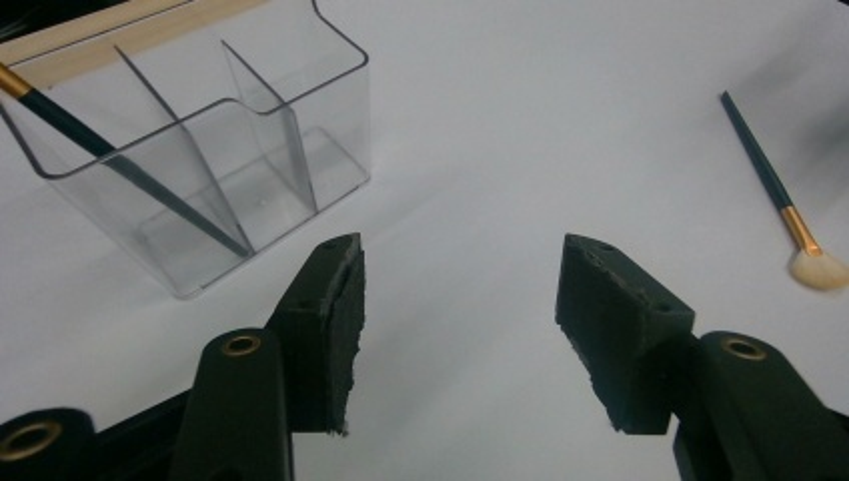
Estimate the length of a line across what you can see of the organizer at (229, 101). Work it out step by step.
Physical size ≈ 12.8 cm
Edge pixels: (71, 200), (336, 31)
Size in pixels = √((336 − 71)² + (200 − 31)²) = 314 px
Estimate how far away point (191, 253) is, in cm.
19.9
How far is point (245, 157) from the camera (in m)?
0.179
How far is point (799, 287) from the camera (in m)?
0.256
